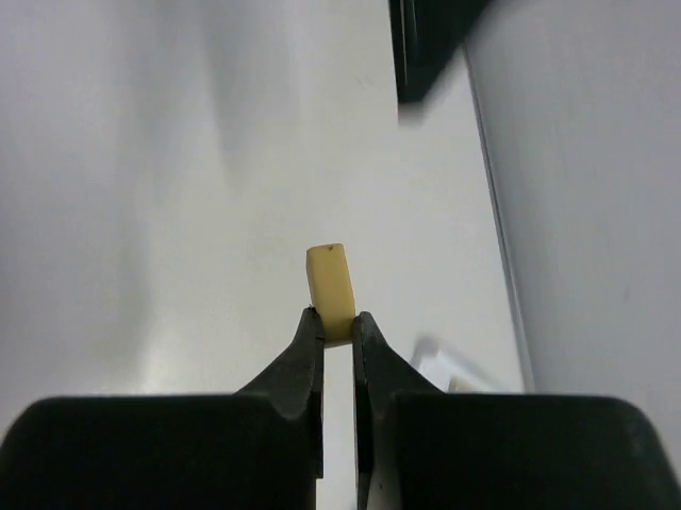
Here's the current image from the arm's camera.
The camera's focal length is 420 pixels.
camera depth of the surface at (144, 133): 377 mm
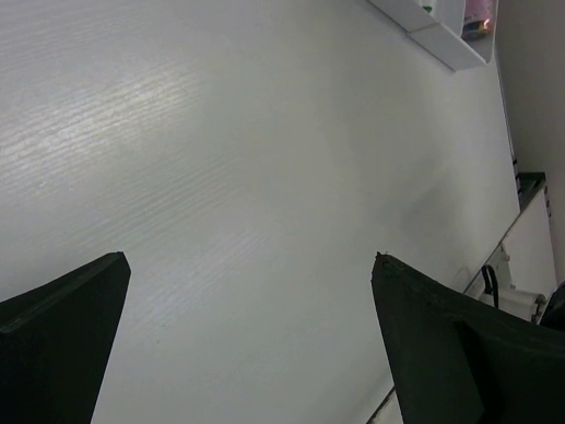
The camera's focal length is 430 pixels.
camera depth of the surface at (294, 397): 406 mm
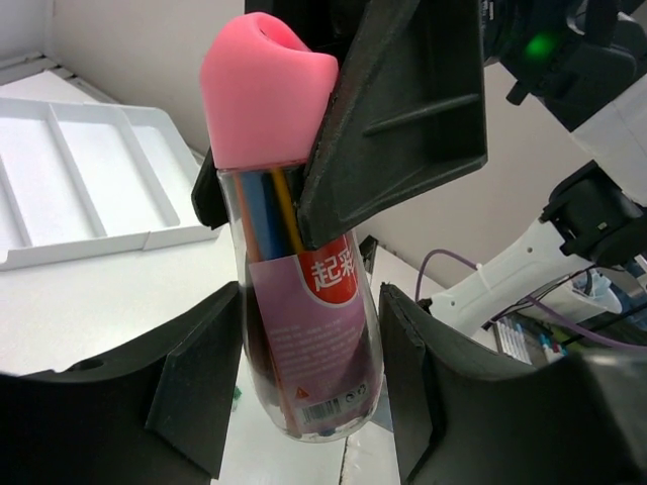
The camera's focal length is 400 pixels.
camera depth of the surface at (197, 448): 94 mm
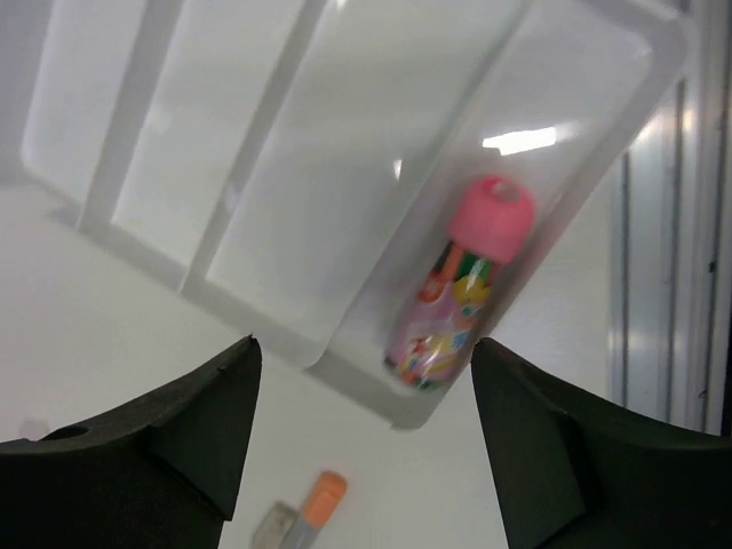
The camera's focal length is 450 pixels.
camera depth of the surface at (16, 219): 341 mm
